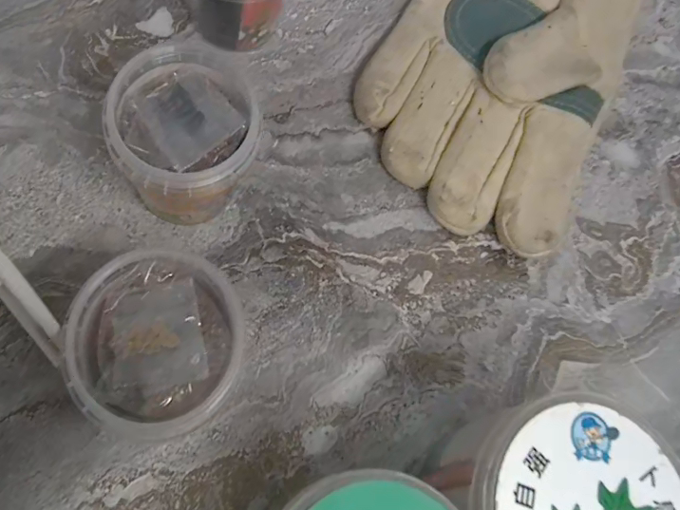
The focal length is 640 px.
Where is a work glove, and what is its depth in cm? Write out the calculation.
Pixel: (494, 75)
Opposite edges: (399, 19), (605, 106)
Apparent size = sqrt((605 - 399)^2 + (106 - 19)^2) = 224 px
True size: about 13.4 cm
Depth = focal length * true size / apparent size = 640 * 13.4 / 224 = 38.3 cm
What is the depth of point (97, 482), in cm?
27.8
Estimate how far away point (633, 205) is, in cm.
37.9
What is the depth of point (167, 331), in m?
0.248
